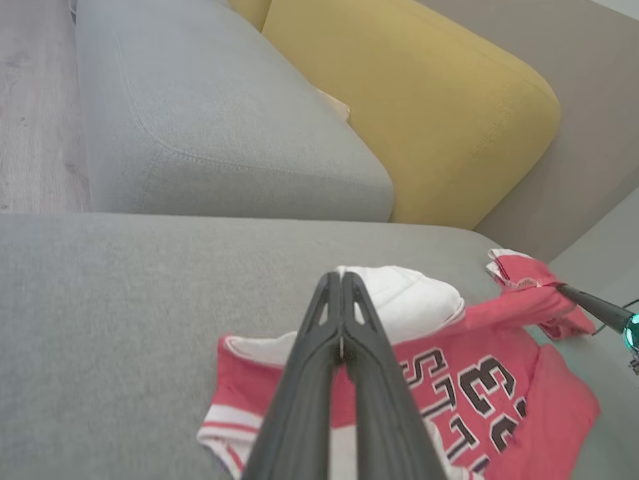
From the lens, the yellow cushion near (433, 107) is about 74.4 cm away.
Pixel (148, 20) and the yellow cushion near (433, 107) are 65.9 cm apart.
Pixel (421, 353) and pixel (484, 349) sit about 8.9 cm from each other.
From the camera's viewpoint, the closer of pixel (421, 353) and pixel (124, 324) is pixel (124, 324).
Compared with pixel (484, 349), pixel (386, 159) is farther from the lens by 51.9 cm.
